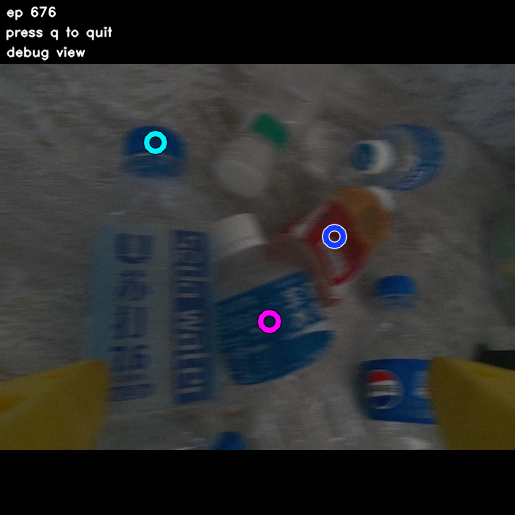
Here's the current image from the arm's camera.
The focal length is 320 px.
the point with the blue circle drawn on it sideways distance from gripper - 4.3 cm to the right
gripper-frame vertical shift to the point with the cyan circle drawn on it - 5.5 cm up
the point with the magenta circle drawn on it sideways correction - 0.2 cm to the right
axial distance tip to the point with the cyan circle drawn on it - 10.8 cm
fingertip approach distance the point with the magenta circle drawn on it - 5.8 cm
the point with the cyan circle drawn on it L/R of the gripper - left
